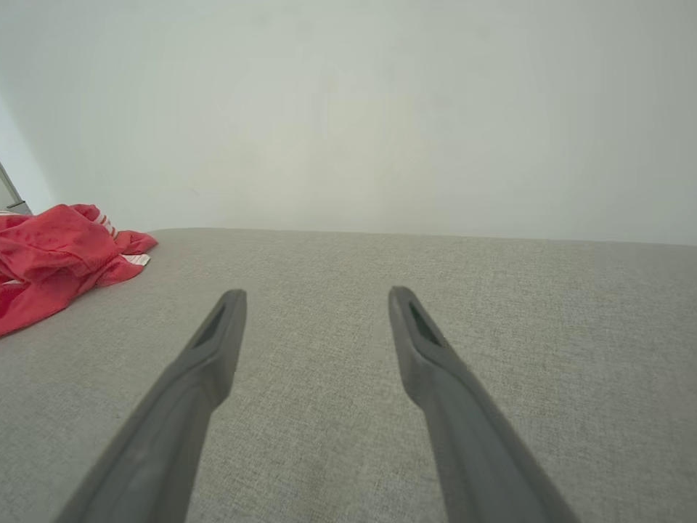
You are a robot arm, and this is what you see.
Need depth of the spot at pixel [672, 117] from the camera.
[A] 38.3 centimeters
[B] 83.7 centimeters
[A]
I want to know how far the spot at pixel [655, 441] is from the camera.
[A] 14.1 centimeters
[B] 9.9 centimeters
[A]
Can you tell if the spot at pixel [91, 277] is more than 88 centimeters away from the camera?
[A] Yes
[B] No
[B]
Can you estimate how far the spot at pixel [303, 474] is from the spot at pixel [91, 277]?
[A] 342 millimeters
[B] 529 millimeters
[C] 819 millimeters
[A]
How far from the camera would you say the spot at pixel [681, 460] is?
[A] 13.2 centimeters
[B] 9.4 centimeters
[A]
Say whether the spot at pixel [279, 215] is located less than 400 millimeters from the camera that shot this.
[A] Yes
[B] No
[B]
